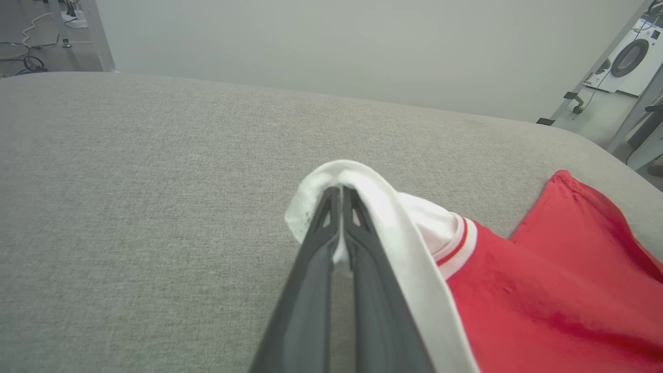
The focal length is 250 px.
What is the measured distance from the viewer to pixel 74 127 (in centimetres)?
22.2

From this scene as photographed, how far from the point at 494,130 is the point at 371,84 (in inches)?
12.18

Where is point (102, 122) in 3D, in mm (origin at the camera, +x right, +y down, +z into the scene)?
(-217, -52, 233)

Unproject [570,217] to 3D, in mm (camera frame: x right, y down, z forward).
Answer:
(261, 44, 266)

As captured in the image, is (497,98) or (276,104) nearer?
(276,104)

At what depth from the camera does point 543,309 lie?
17.5cm

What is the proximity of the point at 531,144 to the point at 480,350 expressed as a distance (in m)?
0.38

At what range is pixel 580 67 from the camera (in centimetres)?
64.0

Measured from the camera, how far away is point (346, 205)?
0.288ft

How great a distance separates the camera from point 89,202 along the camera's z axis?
17.0cm

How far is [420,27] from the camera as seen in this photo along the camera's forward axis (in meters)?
0.54

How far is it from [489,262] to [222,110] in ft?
0.98

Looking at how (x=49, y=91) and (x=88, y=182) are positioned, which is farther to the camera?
(x=49, y=91)

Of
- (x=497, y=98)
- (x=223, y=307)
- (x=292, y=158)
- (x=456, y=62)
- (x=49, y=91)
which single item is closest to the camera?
(x=223, y=307)

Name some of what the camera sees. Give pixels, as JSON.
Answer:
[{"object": "washing machine", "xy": [629, 56]}]

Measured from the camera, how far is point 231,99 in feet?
1.02

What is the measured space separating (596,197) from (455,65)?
1.405ft

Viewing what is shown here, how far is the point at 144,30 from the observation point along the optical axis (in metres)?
0.49
